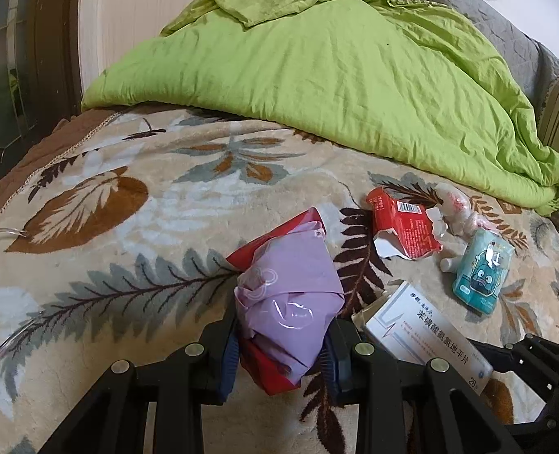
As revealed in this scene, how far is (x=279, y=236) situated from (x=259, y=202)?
11.9 cm

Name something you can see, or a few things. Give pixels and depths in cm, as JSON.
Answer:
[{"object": "crumpled purple wrapper", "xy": [289, 303], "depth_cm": 7.9}, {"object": "bed", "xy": [125, 224], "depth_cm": 18.9}]

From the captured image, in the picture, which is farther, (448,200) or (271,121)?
(271,121)

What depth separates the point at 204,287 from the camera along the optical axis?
0.162 m

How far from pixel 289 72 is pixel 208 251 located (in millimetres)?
321

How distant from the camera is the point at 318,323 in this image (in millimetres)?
81

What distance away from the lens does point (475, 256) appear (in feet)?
0.603

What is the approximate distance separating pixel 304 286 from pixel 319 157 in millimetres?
276

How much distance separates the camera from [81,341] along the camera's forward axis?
11.2 cm

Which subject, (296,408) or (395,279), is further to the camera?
(395,279)

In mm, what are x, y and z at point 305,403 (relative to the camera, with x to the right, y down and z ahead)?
(15, 97, 113)

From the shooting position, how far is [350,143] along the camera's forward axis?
14.73 inches

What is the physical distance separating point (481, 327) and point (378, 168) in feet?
0.874

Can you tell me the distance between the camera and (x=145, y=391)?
0.190 ft

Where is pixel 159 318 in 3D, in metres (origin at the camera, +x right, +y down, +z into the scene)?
(-0.076, 0.057, 0.139)

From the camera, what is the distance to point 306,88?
0.354 metres

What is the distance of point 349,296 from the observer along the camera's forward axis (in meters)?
0.176

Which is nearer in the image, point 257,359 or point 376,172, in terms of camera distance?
point 257,359
